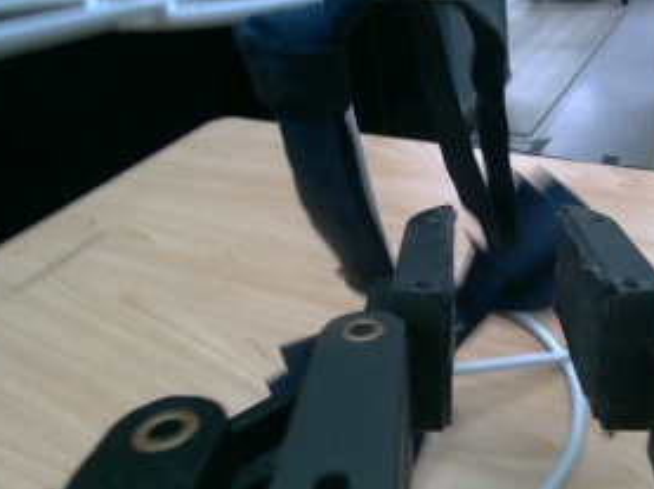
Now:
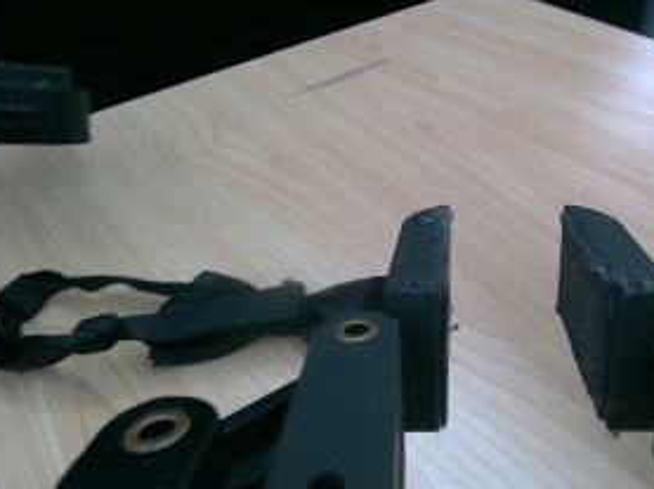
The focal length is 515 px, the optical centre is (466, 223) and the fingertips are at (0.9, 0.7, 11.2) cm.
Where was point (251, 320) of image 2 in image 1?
out of view
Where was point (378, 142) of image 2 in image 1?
[77, 332]
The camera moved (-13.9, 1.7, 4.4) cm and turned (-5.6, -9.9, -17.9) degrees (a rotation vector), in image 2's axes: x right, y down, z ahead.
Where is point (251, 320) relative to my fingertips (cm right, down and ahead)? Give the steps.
Match in image 1: out of view, so can't triangulate
Depth by eye ≈ 19.7 cm
Right of the camera = (x − centre x) × depth / focal length = (251 − 466) × 19.7 / 515 = -8.2 cm
Down from the camera = (y − centre y) × depth / focal length = (320 − 223) × 19.7 / 515 = 3.7 cm
From the fingertips = (right, down, depth) − fingertips = (-8.2, 3.7, 19.7) − (0.9, 0.7, 11.2) = (-9.1, 3.0, 8.5) cm
Is that point where the fingertips would close? no
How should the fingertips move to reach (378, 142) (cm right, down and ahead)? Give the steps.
Match in image 1: (77, 332)
Lens distortion: small
Corrected for the turn = (77, 332) rotated by (5.6, 9.9, 17.9) degrees = (197, 175)
Parallax in x = 197 − 378 = -181 px
Pixels from centre = 197 − 466 = -269 px
Depth = (focal length × move right − pixels from centre × move ahead) / parallax = (515 × (-13.9) − (-269) × 4.4) / (-181) = (-7158.5 − (-1183.6)) / (-181) = -5974.9 / (-181) = 33.0 cm
Right of the camera = (x − centre x) × depth / focal length = (378 − 466) × 33.0 / 515 = -5.6 cm
Down from the camera = (y − centre y) × depth / focal length = (142 − 223) × 33.0 / 515 = -5.2 cm
From the fingertips = (right, down, depth) − fingertips = (-5.6, -5.2, 33.0) − (0.9, 0.7, 11.2) = (-6.5, -5.9, 21.8) cm
Is that point where the fingertips would close? no
